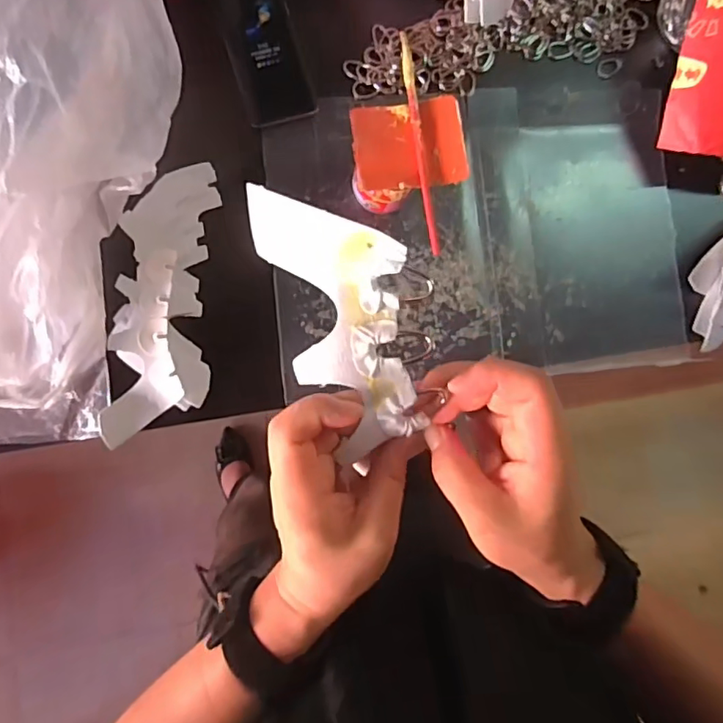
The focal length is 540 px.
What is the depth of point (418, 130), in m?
0.491
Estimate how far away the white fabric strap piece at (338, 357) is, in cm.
27.7
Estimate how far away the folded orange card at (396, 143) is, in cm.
49.5
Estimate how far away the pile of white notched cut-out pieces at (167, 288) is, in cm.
52.5
